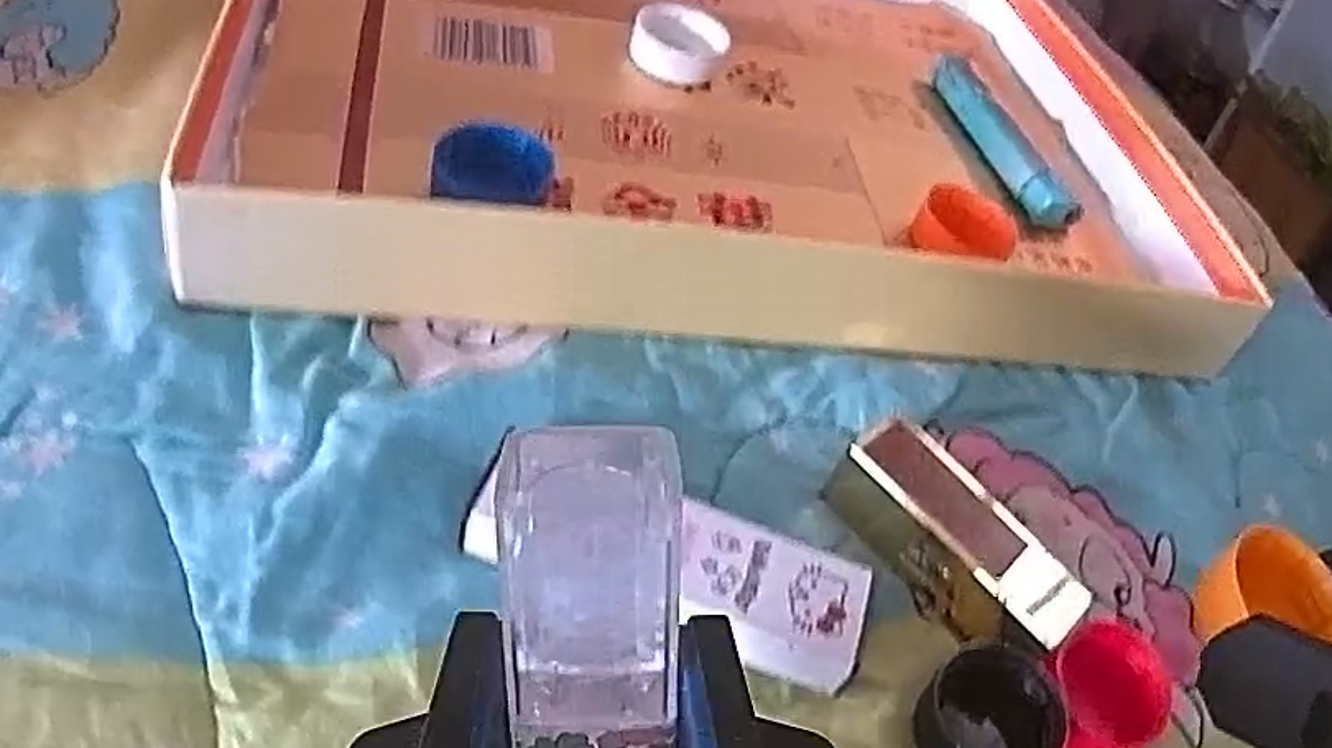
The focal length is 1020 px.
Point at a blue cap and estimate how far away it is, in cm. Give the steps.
Position in the image: (485, 161)
Endpoints: (432, 158), (555, 168)
Apparent size = sqrt((555 - 432)^2 + (168 - 158)^2) = 123 px
Physical size ≈ 3.1 cm
Distance = focal length * physical size / apparent size = 1020 * 3.1 / 123 = 25.7 cm
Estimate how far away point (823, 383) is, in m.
0.24
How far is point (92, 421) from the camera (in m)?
0.19
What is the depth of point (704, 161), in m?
0.28
